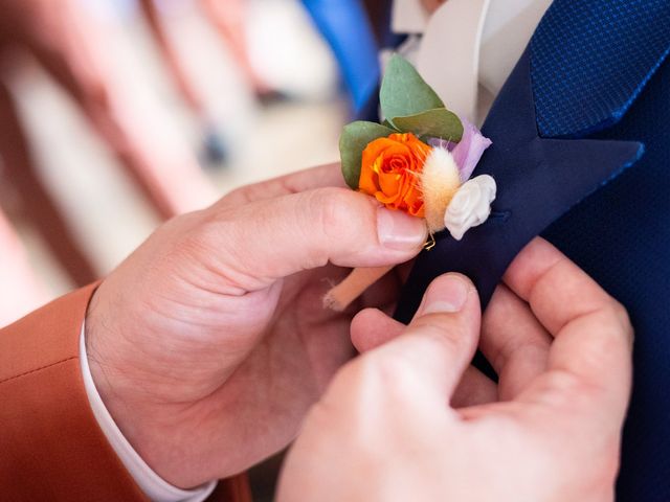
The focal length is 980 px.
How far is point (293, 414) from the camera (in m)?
0.368
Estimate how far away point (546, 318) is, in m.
0.281
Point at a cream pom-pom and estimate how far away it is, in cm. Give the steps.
Location: (439, 186)
Edges: (433, 232), (442, 149)
Apparent span = sqrt((442 - 433)^2 + (232 - 149)^2) = 83 px
Real span: about 2.4 cm
Depth = focal length * real span / apparent span = 980 * 2.4 / 83 = 28.3 cm
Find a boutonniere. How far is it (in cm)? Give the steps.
Location: (414, 164)
Edges: (344, 306), (422, 78)
Apparent span = sqrt((422 - 344)^2 + (306 - 78)^2) = 241 px
Real span: about 7.0 cm
Depth = focal length * real span / apparent span = 980 * 7.0 / 241 = 28.5 cm
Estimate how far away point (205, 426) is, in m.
0.351
